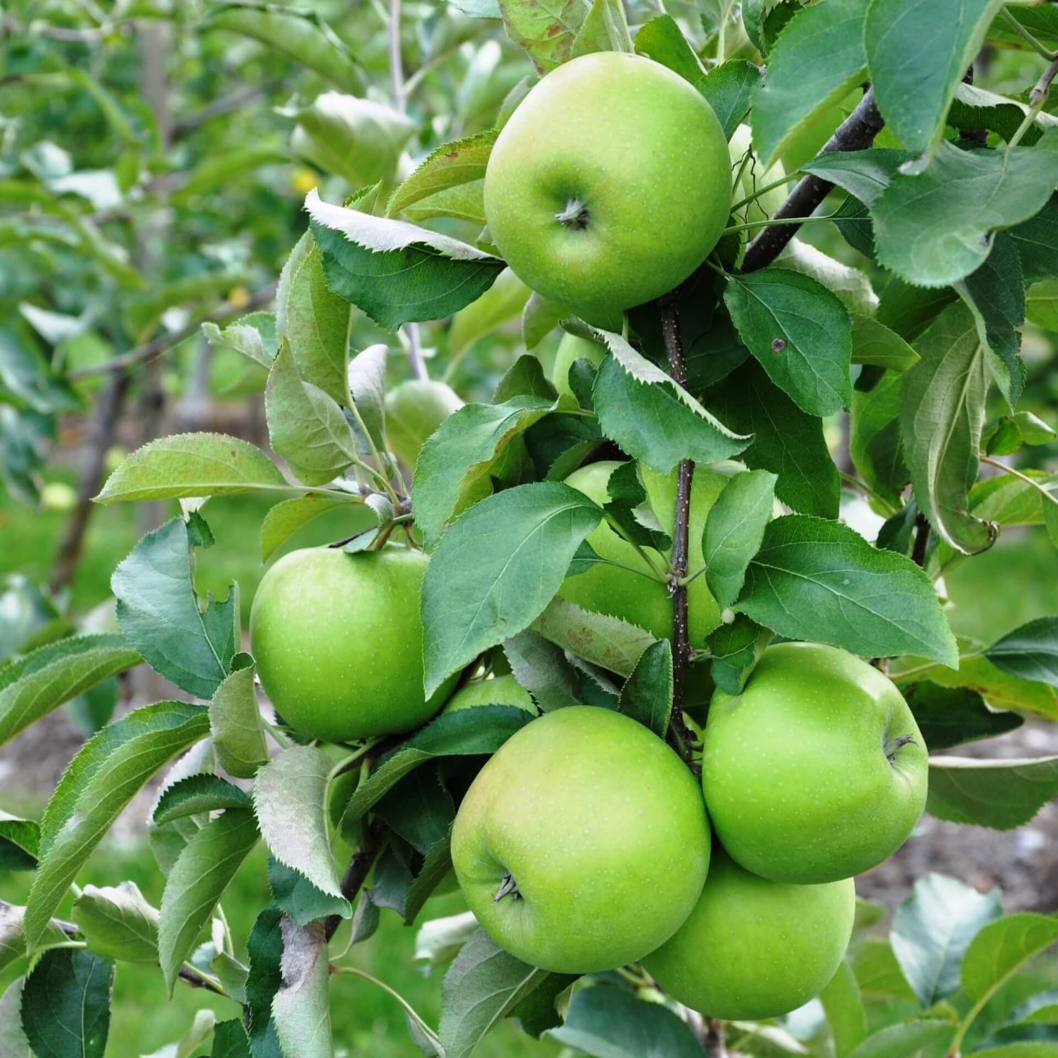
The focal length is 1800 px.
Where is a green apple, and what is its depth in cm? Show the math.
Pixel: (608, 185)
Opposite edges: (563, 304), (652, 60)
Apparent size = sqrt((652 - 563)**2 + (304 - 60)**2) = 260 px
Physical size ~ 7.6 cm
Depth = focal length * physical size / apparent size = 1800 * 7.6 / 260 = 52.6 cm
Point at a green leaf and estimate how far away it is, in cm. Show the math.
Pixel: (947, 427)
Opposite edges: (945, 309), (951, 546)
Apparent size = sqrt((951 - 945)**2 + (546 - 309)**2) = 237 px
Physical size ~ 7.7 cm
Depth = focal length * physical size / apparent size = 1800 * 7.7 / 237 = 58.5 cm
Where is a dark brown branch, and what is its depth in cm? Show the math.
Pixel: (680, 532)
Opposite edges: (674, 291), (684, 757)
Apparent size = sqrt((684 - 674)**2 + (757 - 291)**2) = 466 px
Physical size ~ 14.5 cm
Depth = focal length * physical size / apparent size = 1800 * 14.5 / 466 = 56.0 cm
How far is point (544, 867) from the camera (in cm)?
52.9
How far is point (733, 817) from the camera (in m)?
0.54
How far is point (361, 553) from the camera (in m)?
0.61
